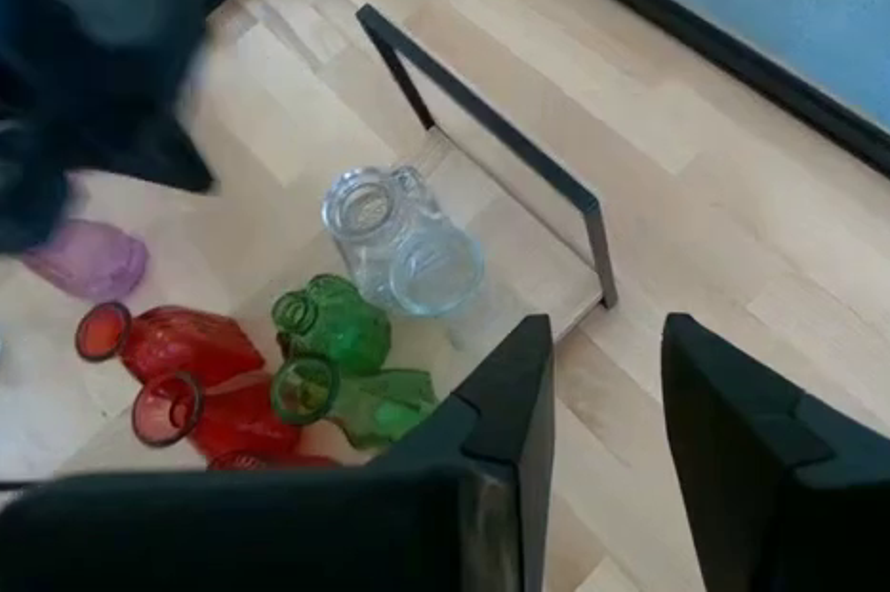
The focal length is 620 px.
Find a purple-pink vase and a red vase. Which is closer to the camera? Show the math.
Purple-pink vase: at (90, 259), depth ≈ 51.5 cm
Red vase: at (180, 341), depth ≈ 38.8 cm
Compare the depths: 38.8 < 51.5
Answer: red vase
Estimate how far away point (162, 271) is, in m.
0.549
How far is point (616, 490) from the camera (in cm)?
41.5
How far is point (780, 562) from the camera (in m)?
0.062
